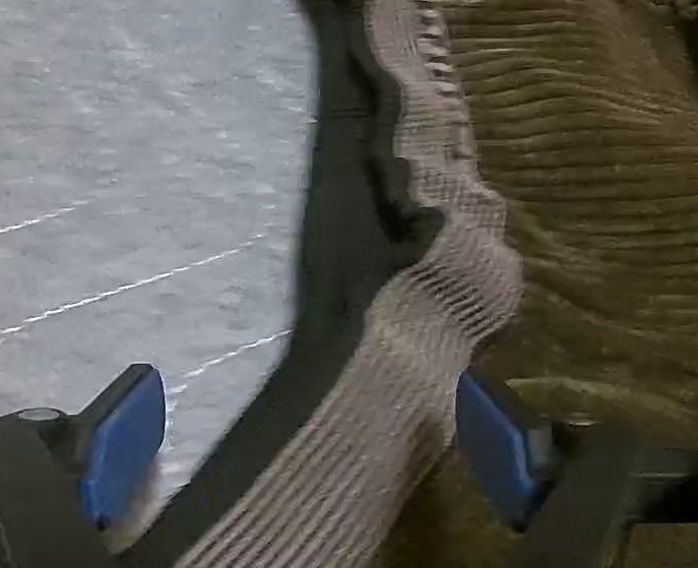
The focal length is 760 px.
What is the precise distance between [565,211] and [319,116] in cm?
9.8

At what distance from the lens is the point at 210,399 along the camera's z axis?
0.215m

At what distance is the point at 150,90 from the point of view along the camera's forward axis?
0.262 meters

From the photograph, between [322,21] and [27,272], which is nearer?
[27,272]

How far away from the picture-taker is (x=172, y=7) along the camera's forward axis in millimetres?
284

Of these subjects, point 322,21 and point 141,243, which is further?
point 322,21

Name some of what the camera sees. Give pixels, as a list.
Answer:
- grey waistband [420, 150]

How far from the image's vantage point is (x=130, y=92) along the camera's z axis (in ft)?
0.846

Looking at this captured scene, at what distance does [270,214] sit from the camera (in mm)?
252

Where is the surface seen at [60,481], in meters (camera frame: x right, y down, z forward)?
(-0.034, 0.024, 0.084)

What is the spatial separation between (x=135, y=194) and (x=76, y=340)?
0.056 m

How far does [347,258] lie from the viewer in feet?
0.796

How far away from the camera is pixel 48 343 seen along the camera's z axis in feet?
0.678

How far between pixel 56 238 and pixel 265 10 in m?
0.138

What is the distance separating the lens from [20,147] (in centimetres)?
23.3

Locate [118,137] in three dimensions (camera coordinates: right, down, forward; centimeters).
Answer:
(-7.9, -5.0, 24.8)
